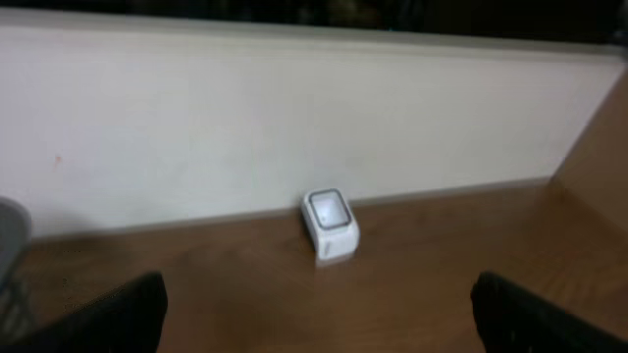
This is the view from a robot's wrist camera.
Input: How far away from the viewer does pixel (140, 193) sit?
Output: 23.0 in
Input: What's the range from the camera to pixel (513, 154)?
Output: 34.5 in
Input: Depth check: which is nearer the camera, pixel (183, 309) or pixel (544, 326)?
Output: pixel (544, 326)
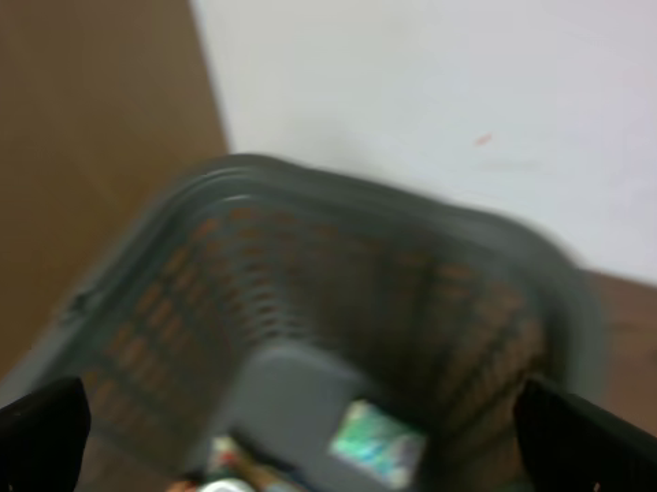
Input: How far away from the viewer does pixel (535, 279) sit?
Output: 11.0 in
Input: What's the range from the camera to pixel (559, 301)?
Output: 10.4 in
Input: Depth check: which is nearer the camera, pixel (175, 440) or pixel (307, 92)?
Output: pixel (175, 440)
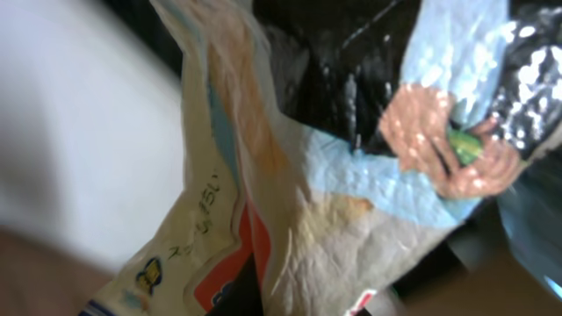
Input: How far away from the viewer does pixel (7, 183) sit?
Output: 17.8 in
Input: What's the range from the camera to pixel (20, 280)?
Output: 17.6 in
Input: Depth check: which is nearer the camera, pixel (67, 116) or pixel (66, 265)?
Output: pixel (67, 116)
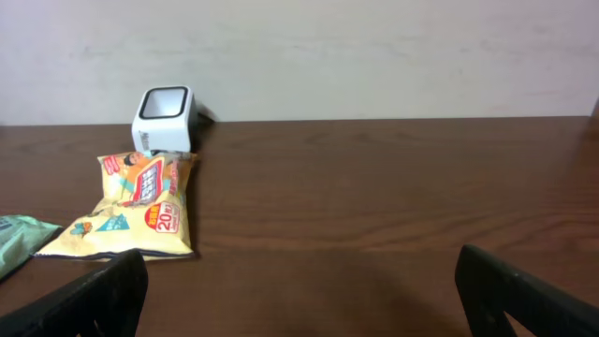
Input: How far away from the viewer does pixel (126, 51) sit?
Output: 21.9 in
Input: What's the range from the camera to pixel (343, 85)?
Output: 22.9 in
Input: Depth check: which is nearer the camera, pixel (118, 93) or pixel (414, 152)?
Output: pixel (414, 152)
